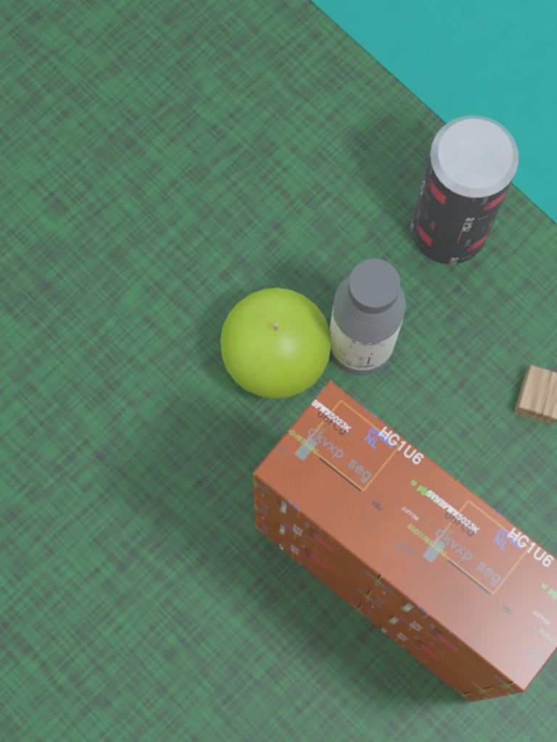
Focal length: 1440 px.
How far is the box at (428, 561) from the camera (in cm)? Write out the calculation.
Physical size ~ 17.5 cm
Edge pixels: (279, 440), (548, 658)
Size in pixels = sqrt((548 - 279)**2 + (658 - 440)**2) = 346 px
Depth = focal length * physical size / size in pixels = 1440 * 17.5 / 346 = 72.8 cm
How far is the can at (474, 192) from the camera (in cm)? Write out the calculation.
Physical size ~ 5.1 cm
Edge pixels: (423, 178), (503, 201)
Size in pixels = sqrt((503 - 423)**2 + (201 - 178)**2) = 83 px
Depth = focal length * physical size / size in pixels = 1440 * 5.1 / 83 = 88.5 cm
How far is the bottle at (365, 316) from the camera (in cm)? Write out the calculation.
Physical size ~ 4.2 cm
Edge pixels: (332, 310), (400, 323)
Size in pixels = sqrt((400 - 332)**2 + (323 - 310)**2) = 69 px
Depth = focal length * physical size / size in pixels = 1440 * 4.2 / 69 = 87.7 cm
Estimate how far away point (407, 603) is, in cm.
74.5
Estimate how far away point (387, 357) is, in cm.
94.9
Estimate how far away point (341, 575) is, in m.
0.84
